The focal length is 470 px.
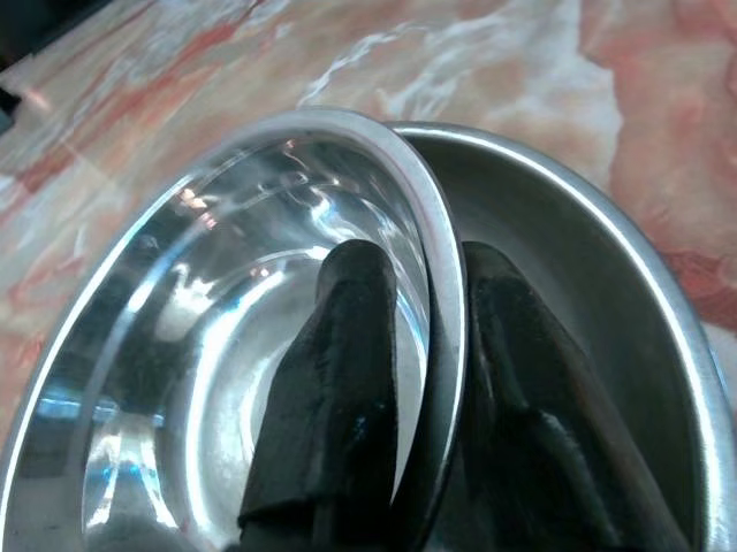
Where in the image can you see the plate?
(610, 312)

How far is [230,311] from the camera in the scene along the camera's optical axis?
0.534ft

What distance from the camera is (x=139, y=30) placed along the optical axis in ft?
1.72

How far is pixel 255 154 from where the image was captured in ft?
0.45

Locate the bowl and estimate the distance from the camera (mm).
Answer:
(209, 299), 162 mm

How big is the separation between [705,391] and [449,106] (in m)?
0.15

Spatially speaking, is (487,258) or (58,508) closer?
(487,258)

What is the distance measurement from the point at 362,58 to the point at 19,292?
24.4 centimetres

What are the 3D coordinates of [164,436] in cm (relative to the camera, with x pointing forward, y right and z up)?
(15.1, -6.6, -5.4)

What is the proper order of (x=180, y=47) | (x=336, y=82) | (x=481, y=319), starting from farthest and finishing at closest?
(x=180, y=47)
(x=336, y=82)
(x=481, y=319)

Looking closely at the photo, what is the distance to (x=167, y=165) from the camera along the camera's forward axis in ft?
0.92

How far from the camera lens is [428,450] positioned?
0.07 meters

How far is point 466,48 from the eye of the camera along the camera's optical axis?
21.0cm

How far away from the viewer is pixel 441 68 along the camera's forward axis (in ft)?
0.69

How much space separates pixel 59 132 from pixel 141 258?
37.7 cm

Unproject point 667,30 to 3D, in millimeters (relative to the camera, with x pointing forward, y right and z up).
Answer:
(164, 108, 85)

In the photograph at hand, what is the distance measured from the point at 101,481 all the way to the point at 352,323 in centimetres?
12.1

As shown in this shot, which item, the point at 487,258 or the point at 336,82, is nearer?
the point at 487,258

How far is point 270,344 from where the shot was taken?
0.15 m
